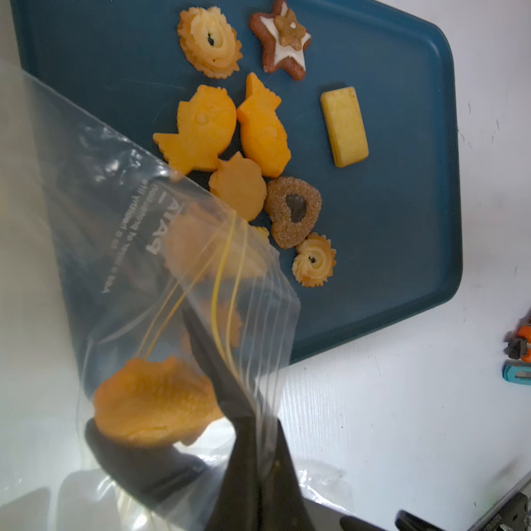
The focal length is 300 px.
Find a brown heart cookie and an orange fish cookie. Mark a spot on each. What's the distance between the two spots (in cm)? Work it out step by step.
Brown heart cookie: at (293, 200), depth ≈ 21.7 cm
Orange fish cookie: at (193, 148), depth ≈ 17.7 cm
Gap across the image ≈ 6.8 cm
Depth gap = 21.7 − 17.7 = 4.0 cm
Distance = √(gap across the image² + depth gap²) = √(6.8² + 4.0²) = 7.9 cm
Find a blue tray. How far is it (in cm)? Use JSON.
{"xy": [101, 48], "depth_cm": 16.5}
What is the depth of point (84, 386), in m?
0.165
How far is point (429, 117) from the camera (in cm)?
31.0
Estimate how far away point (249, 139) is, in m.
0.196
